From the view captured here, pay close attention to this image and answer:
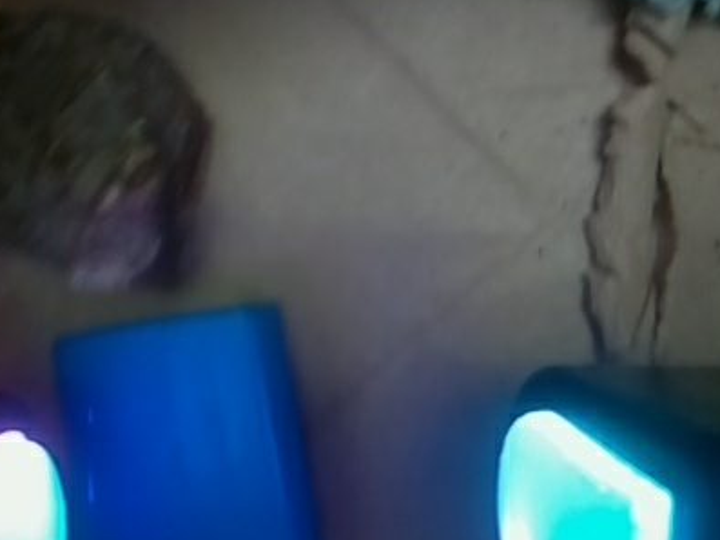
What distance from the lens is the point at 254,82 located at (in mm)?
113

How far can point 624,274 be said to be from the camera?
4.32 inches

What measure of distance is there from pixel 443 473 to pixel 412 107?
67mm

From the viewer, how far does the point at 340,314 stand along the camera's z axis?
11.5 cm

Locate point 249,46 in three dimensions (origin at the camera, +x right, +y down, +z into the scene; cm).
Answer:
(-2.1, -4.4, 11.2)

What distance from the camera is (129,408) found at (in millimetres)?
97

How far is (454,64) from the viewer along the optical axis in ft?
0.364

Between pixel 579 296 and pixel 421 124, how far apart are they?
0.041m

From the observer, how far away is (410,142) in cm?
11.2

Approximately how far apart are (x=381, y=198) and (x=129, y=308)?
5.4cm

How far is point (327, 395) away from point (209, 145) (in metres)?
0.053

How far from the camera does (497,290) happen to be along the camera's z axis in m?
0.113

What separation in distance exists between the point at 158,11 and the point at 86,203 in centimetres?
4.7

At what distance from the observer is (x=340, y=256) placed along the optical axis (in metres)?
0.114

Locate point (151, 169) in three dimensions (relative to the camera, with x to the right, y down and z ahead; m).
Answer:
(-0.033, -0.016, 0.093)

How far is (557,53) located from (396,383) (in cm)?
6.6

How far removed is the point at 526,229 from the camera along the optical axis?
4.41 inches

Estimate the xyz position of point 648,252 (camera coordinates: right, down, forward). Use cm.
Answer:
(4.9, -0.3, 11.0)
